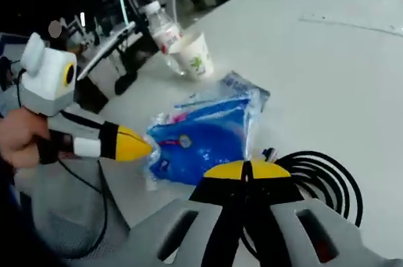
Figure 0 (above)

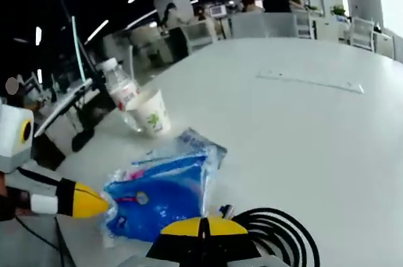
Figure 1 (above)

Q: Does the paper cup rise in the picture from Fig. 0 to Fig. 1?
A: no
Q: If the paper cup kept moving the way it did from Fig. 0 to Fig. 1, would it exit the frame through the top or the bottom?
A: the bottom
